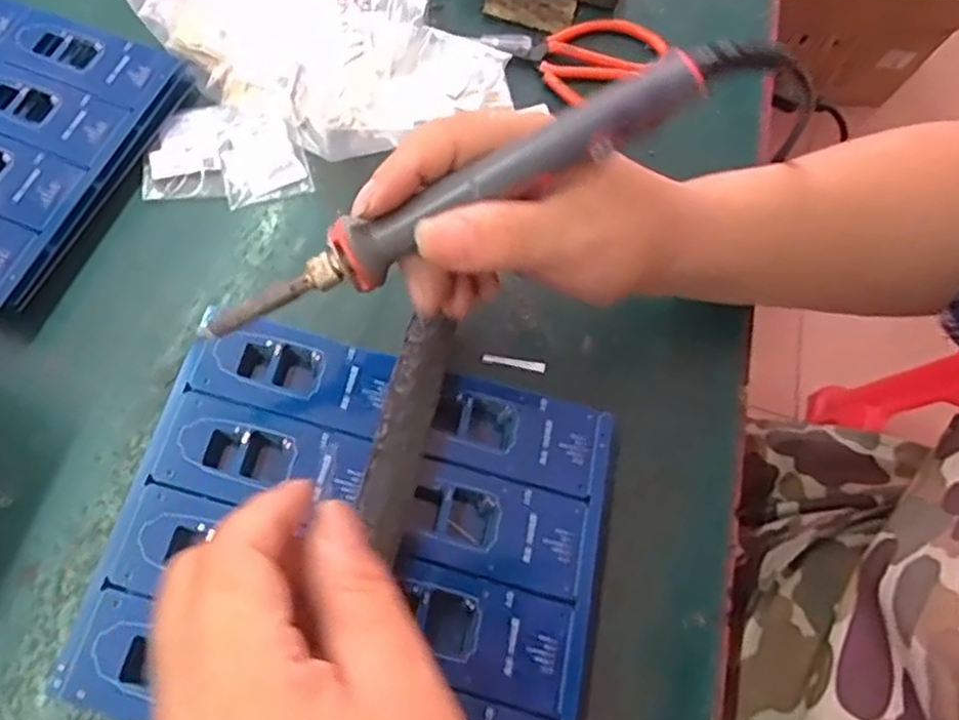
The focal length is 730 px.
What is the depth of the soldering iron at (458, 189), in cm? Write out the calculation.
Opposite edges: (203, 330), (703, 75)
Real size parallel to the image plane ≈ 19.7 cm
Size in pixels = √((703 − 203)² + (330 − 75)²) = 561 px
Depth = focal length × real size ÷ size in pixels = 730 × 19.7 ÷ 561 = 25.6 cm
